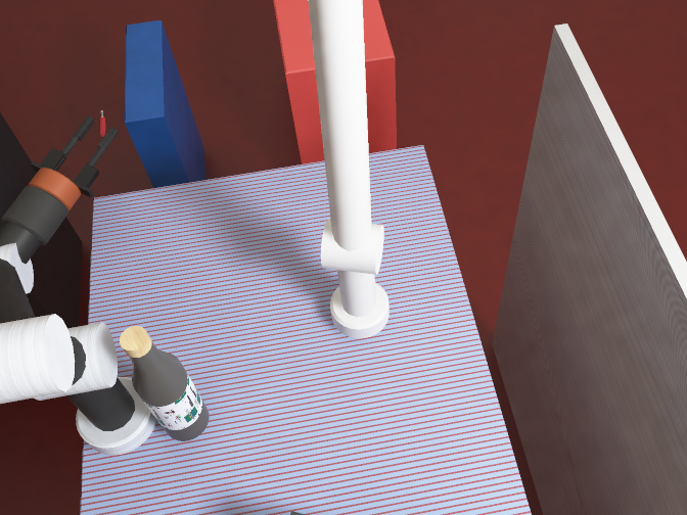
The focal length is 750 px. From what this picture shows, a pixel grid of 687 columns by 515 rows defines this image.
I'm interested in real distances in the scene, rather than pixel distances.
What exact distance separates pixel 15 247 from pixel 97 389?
0.322 metres

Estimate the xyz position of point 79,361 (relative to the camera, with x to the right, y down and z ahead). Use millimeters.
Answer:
(-280, 110, 808)

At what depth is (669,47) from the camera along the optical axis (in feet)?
8.226

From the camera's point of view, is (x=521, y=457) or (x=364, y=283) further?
(x=521, y=457)

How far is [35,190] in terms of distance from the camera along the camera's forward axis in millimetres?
1097

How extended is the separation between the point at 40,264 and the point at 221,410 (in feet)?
3.439

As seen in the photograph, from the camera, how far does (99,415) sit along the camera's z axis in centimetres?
92.4

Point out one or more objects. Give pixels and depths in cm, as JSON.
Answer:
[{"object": "bottle", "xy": [165, 386], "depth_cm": 86.8}]

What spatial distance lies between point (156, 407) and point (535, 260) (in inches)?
31.20

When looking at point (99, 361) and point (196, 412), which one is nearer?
point (99, 361)

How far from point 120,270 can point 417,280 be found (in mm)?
450

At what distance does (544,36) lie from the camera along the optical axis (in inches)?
101.62

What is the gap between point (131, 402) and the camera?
0.971 meters

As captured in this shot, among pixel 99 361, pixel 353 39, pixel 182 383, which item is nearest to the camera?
pixel 353 39

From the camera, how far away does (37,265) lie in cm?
184.2

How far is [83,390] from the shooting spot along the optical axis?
0.852 meters

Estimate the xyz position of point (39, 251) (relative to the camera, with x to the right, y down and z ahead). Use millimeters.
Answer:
(-746, -14, 1870)

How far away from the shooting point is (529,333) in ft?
5.051
